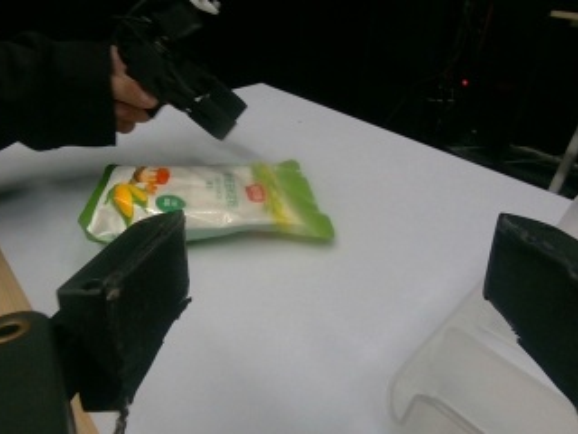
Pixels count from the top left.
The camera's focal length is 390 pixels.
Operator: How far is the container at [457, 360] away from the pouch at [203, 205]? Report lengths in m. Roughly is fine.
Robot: roughly 0.24 m
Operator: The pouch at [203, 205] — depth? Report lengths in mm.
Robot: roughly 353 mm
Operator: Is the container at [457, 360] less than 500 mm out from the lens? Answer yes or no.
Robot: yes
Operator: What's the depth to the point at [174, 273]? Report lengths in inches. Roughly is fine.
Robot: roughly 3 in
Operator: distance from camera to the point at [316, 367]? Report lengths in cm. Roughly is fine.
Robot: roughly 26 cm
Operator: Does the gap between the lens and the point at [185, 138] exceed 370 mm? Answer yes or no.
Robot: yes
